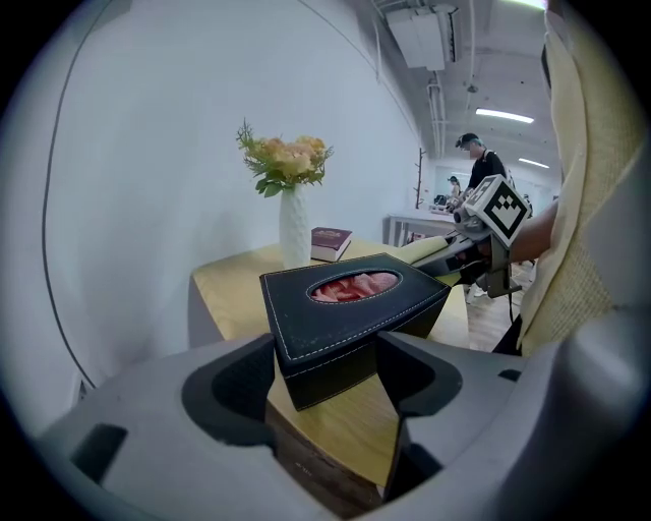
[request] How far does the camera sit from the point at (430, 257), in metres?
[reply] 0.198 m
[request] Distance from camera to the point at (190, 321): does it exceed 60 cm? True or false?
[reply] false
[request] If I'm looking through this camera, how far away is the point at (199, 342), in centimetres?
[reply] 39.5 cm
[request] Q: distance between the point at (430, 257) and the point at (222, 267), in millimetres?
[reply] 474 mm
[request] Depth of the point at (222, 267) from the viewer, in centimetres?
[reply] 37.8 cm
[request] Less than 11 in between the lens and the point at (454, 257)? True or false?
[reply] true
